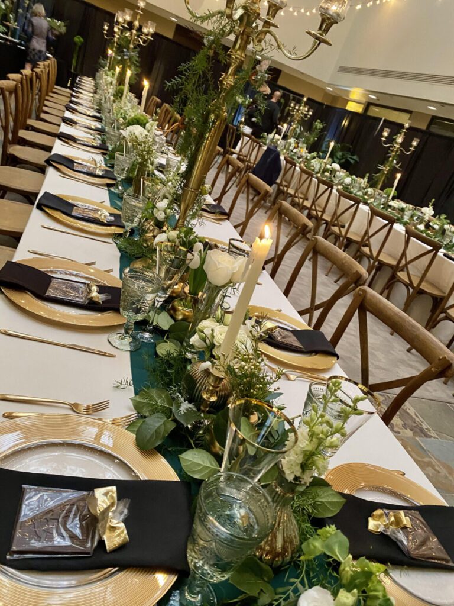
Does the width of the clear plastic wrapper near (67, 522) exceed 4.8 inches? No
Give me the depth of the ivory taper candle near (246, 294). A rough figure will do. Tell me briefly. Somewhere near 40 inches.
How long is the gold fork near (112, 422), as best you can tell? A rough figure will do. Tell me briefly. Roughly 9 inches at its longest.
